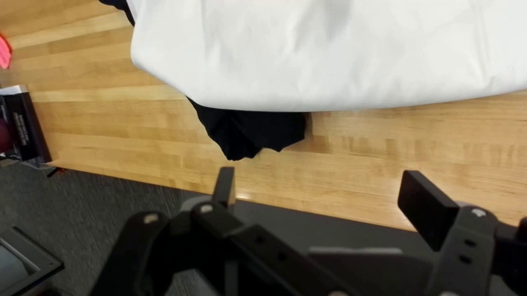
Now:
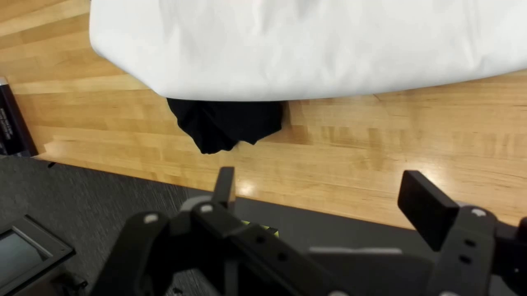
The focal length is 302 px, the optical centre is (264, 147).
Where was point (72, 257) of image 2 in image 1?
[60, 271]
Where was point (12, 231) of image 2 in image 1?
[0, 243]
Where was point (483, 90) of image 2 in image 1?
[490, 106]
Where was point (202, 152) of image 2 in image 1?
[228, 159]
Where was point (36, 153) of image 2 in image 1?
[50, 159]
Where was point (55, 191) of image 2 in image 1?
[47, 203]
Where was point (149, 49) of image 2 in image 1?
[188, 62]
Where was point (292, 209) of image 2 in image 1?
[309, 215]
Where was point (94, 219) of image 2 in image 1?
[86, 232]
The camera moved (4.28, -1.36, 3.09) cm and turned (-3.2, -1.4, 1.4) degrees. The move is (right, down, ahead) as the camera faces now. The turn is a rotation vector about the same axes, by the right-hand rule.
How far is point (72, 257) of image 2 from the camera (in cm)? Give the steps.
Match in image 1: (60, 271)
Lens distortion: small
Without the rotation = (60, 271) rotated by (3.2, 1.4, -1.4) degrees = (77, 255)
Disparity in x = 77 − 72 = 5 px, too small to triangulate
Estimated depth ≈ 352.2 cm
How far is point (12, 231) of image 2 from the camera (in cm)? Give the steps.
Match in image 1: (0, 243)
Lens distortion: small
Without the rotation = (0, 243) rotated by (3.2, 1.4, -1.4) degrees = (19, 229)
Disparity in x = 19 − 12 = 7 px, too small to triangulate
Estimated depth ≈ 369.6 cm
